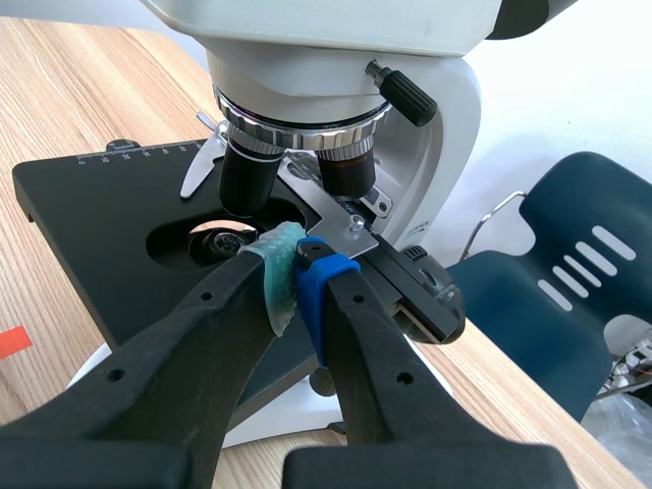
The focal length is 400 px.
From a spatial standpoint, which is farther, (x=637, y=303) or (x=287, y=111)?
(x=637, y=303)

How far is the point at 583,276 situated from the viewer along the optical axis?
40.29 inches

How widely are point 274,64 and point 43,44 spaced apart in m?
0.671

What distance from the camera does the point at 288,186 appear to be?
221mm

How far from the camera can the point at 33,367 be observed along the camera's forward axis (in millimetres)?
273

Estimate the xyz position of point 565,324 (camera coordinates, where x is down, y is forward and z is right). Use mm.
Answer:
(217, 1043, 616)

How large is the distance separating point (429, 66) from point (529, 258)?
3.711 ft

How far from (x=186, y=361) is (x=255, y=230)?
13.1 cm

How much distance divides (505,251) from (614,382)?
2.438 ft

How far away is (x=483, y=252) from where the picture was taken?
116.1 centimetres

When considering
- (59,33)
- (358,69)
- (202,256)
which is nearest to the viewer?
(358,69)

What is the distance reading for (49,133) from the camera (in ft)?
1.465

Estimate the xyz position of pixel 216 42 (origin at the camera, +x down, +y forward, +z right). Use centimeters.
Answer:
(-5.2, 10.2, -3.0)

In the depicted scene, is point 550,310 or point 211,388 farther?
point 550,310

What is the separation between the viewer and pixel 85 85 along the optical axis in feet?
1.771

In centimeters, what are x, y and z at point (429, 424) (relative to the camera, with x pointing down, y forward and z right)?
(2.7, 5.8, 1.4)

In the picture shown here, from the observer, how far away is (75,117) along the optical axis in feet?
1.587

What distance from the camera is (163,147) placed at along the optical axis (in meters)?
0.206

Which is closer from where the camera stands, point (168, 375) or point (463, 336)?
point (168, 375)

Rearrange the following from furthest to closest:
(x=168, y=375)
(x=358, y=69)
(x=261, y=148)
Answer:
1. (x=261, y=148)
2. (x=358, y=69)
3. (x=168, y=375)

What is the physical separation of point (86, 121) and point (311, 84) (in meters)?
0.486

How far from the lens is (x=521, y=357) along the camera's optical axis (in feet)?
2.989

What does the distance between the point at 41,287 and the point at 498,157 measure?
109.6cm
